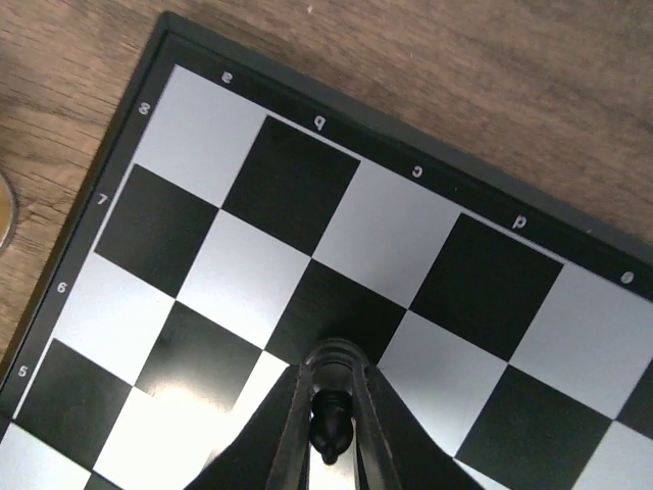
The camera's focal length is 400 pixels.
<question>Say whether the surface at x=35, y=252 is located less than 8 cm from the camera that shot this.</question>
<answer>no</answer>
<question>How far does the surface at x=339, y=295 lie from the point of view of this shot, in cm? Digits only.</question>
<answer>11.7</answer>
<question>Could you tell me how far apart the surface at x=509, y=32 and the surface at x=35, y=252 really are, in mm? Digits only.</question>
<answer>182</answer>
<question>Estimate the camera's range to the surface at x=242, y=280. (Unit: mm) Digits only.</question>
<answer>120</answer>
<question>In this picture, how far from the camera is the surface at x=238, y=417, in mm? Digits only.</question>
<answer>121</answer>
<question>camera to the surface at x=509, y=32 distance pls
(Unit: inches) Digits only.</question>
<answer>4.9</answer>
